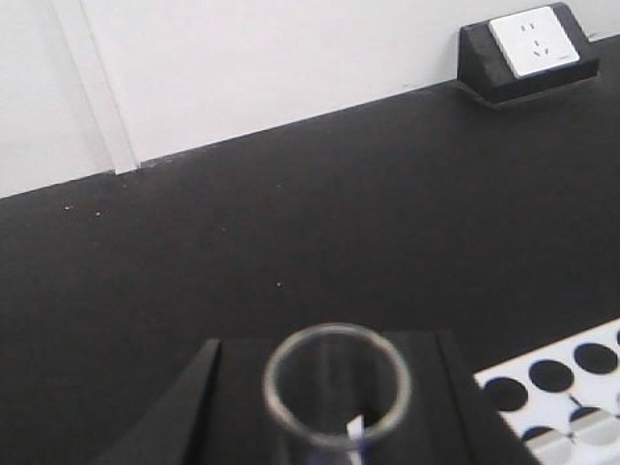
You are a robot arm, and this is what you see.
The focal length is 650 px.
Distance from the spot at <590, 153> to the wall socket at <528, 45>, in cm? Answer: 18.4 cm
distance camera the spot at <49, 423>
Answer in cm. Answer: 48.1 cm
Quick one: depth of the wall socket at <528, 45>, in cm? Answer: 78.1 cm
